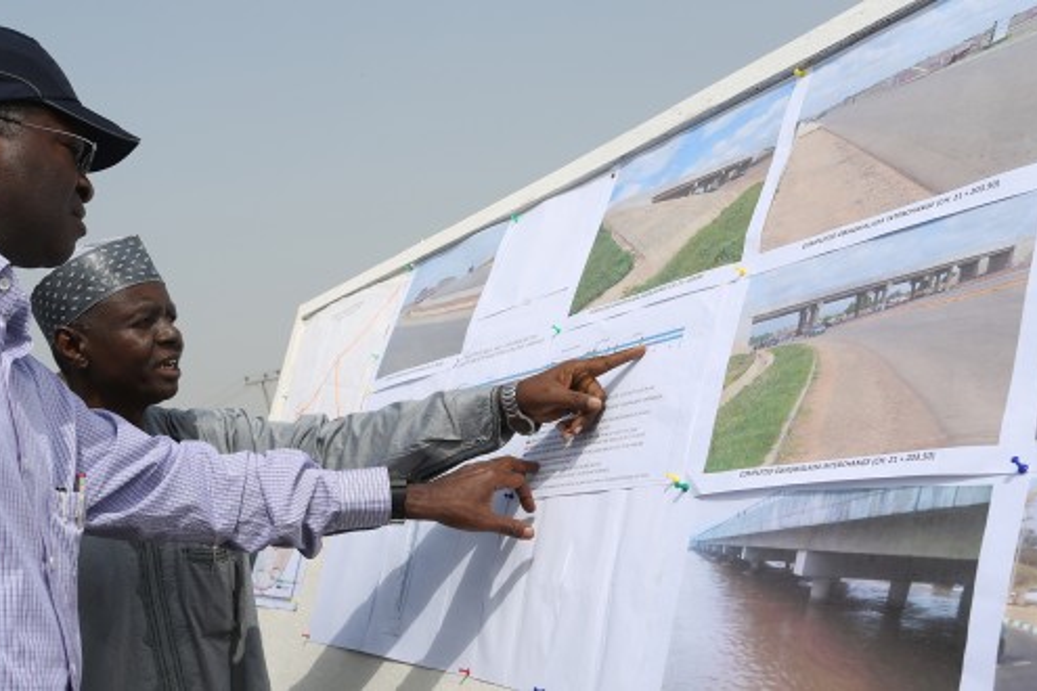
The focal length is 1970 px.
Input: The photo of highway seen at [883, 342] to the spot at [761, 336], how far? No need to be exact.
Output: About 0.2 meters.
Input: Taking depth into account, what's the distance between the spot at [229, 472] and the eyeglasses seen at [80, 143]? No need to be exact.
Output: About 0.5 meters.
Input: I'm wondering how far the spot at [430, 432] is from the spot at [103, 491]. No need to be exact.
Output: About 0.5 meters.
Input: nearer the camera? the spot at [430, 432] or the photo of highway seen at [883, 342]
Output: The photo of highway seen at [883, 342].
